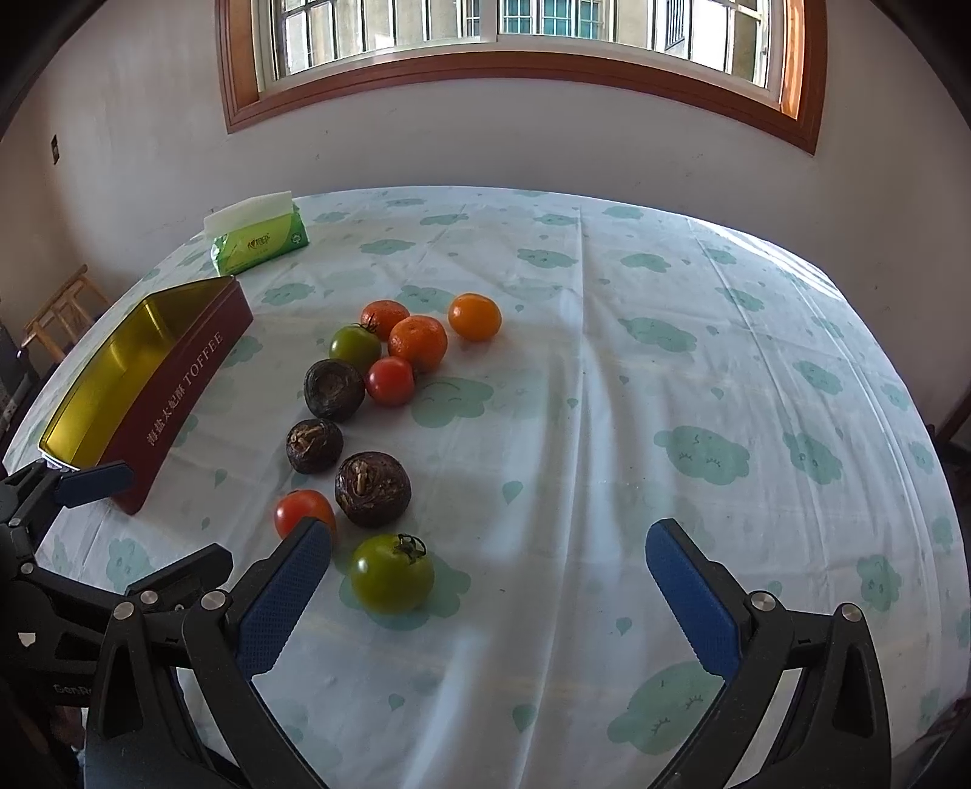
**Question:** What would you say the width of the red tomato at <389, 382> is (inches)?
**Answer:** 1.2 in.

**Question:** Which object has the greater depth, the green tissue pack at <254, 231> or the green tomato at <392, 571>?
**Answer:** The green tissue pack.

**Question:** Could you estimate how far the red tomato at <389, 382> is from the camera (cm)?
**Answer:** 22.4 cm.

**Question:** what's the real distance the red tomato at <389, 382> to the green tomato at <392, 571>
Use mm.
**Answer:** 121 mm.

